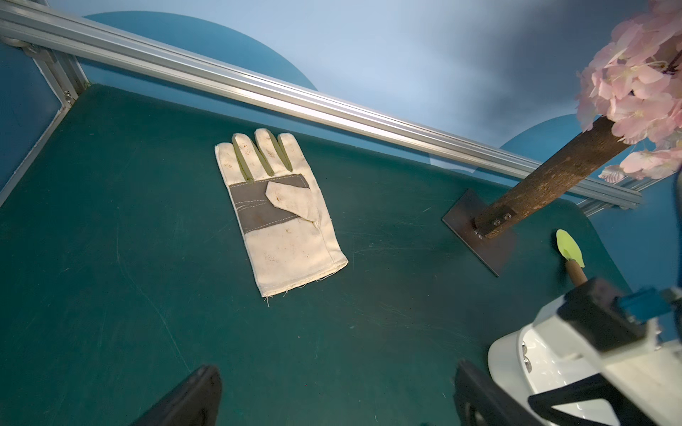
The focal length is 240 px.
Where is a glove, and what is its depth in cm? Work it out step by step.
Pixel: (278, 201)
Opposite edges: (256, 143), (306, 283)
Apparent span = √((306 - 256)² + (283 - 143)²) = 149 px
Physical span ≈ 22.3 cm
Distance = focal length × physical span / apparent span = 240 × 22.3 / 149 = 35.9 cm
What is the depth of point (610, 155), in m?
0.291
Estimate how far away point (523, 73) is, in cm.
37.5
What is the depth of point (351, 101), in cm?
41.0
